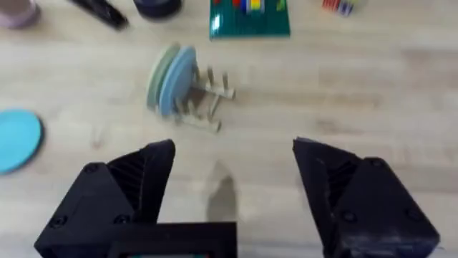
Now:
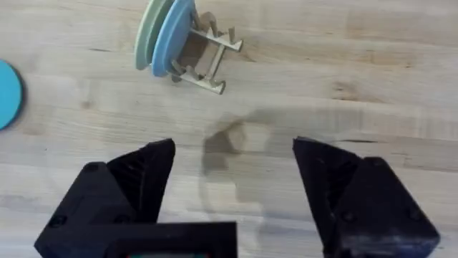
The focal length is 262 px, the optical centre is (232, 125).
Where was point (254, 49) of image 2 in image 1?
[245, 98]
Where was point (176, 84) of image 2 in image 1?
[178, 128]
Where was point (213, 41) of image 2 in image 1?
[210, 93]
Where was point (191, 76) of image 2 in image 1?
[192, 115]
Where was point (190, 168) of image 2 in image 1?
[189, 201]
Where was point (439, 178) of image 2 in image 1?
[429, 201]
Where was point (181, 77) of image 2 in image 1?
[183, 119]
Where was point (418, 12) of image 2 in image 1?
[373, 66]
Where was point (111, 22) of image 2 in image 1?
[128, 81]
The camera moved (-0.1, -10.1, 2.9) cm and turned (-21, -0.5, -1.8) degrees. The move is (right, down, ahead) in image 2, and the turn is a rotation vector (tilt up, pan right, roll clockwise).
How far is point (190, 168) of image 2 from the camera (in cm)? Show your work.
In image 1: (189, 201)
Lens distortion: small
Without the rotation = (189, 201) rotated by (21, 0.5, 1.8) degrees = (192, 102)
Shift in y = 102 - 168 = -66 px
Pixels from centre = 102 - 125 = -23 px
Depth = (focal length * move down - pixels from centre * move ahead) / shift = (262 * (-10.1) - (-23) * 2.9) / (-66) = (-2646.2 - (-66.7)) / (-66) = -2579.5 / (-66) = 39.1 cm
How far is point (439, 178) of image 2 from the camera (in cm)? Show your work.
In image 1: (429, 201)
Lens distortion: small
Without the rotation = (429, 201) rotated by (21, 0.5, 1.8) degrees = (424, 109)
Shift in y = 109 - 178 = -69 px
Pixels from centre = 109 - 125 = -16 px
Depth = (focal length * move down - pixels from centre * move ahead) / shift = (262 * (-10.1) - (-16) * 2.9) / (-69) = (-2646.2 - (-46.4)) / (-69) = -2599.8 / (-69) = 37.7 cm
